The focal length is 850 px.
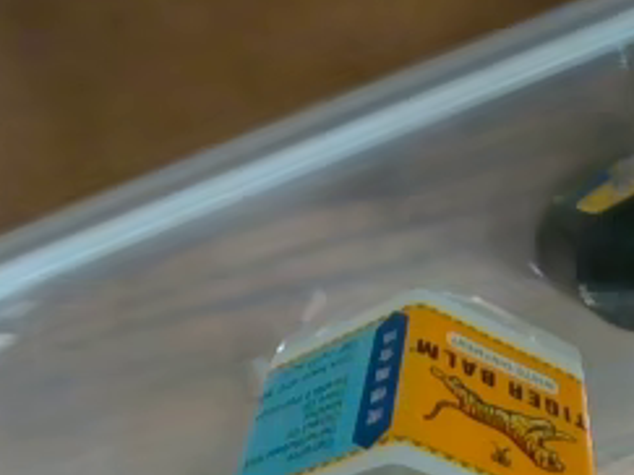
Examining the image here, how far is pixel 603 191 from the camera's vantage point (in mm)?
197

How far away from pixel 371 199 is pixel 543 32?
0.218 feet

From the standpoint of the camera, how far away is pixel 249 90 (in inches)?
9.47

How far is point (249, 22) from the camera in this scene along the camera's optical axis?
23.9 cm

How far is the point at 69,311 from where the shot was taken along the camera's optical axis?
9.67 inches

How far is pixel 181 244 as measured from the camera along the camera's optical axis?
243 millimetres

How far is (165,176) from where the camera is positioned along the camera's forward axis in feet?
0.796

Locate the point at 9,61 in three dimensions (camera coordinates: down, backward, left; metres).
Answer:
(-0.046, -0.242, 0.081)

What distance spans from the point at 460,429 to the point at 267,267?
163 mm

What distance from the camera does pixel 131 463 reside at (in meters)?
0.248

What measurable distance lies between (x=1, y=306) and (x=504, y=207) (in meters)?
0.144

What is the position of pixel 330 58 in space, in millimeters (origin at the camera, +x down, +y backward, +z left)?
(-48, -239, -4)

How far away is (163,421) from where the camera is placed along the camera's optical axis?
0.810 ft

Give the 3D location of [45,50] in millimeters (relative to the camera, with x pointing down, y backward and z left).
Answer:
(-49, -241, 71)

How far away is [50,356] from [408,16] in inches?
5.41

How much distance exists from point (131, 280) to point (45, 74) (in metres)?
0.059

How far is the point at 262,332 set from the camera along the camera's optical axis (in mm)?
244

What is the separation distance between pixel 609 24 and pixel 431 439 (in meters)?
0.188
